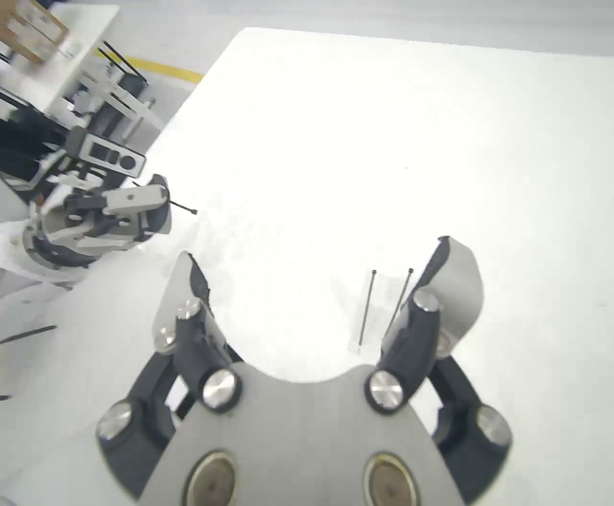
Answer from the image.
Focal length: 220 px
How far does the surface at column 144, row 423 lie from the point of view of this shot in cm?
around 6.2 cm

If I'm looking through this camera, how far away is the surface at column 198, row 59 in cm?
around 174.9 cm

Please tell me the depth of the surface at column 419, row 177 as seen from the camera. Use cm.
around 30.6 cm

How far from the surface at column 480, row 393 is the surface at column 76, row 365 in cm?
around 197.0 cm

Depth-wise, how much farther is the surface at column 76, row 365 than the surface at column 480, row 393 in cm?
around 101.2 cm

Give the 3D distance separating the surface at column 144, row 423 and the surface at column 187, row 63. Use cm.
around 251.8 cm

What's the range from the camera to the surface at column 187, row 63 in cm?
around 178.2 cm

